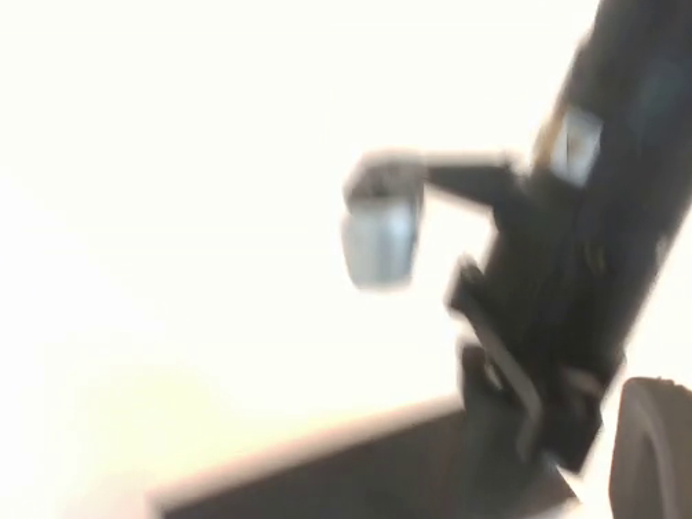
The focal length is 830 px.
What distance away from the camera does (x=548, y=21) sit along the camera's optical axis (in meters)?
0.70

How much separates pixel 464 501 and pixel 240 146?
297 millimetres

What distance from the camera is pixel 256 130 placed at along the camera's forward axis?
1.854ft

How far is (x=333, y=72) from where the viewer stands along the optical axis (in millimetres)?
618

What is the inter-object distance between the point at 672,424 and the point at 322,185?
1.465ft

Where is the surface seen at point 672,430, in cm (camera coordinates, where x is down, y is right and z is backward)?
(1.9, 3.6, -9.2)

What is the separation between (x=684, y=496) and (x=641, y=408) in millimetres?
27

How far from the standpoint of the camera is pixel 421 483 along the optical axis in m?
0.35

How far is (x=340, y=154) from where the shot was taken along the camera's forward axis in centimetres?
55.4

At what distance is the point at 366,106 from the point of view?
0.59 m

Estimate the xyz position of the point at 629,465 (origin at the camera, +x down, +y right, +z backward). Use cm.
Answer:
(2.8, 3.8, -11.1)

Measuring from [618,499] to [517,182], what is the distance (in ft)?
0.52

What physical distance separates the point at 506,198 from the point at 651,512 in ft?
0.57

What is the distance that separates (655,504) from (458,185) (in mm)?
183

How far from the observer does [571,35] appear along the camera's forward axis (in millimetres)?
689

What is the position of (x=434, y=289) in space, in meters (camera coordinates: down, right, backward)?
(0.018, 0.051, -0.478)

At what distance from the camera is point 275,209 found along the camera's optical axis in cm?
51.2

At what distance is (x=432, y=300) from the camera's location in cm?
47.2
